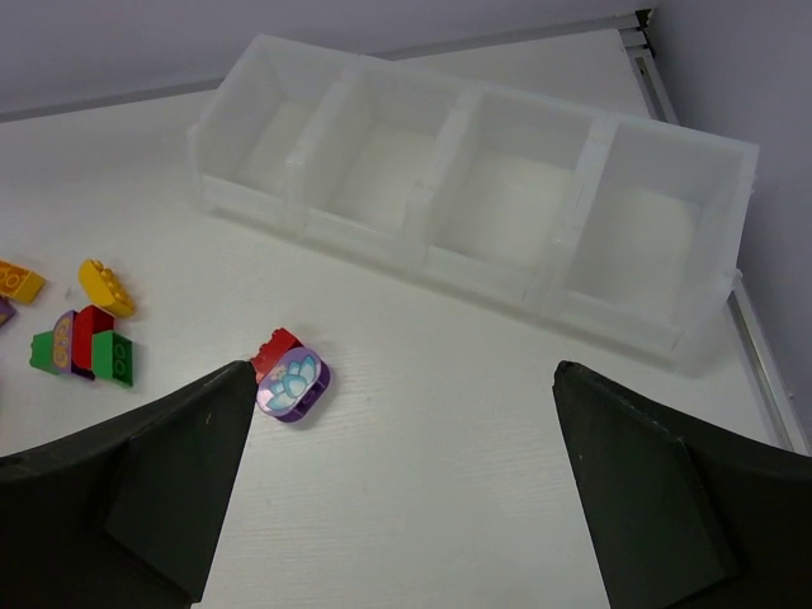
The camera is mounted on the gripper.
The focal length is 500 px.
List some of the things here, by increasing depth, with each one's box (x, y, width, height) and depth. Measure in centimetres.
- purple toy block: [256, 346, 75, 76], 40.7 cm
- red toy block: [250, 327, 52, 56], 42.5 cm
- green toy block: [91, 330, 42, 57], 44.0 cm
- purple toy block: [52, 311, 43, 68], 44.4 cm
- green toy block: [29, 331, 29, 43], 45.1 cm
- red toy block: [71, 304, 43, 66], 45.5 cm
- white plastic bin: [190, 37, 567, 323], 46.3 cm
- yellow toy block: [79, 259, 57, 58], 46.7 cm

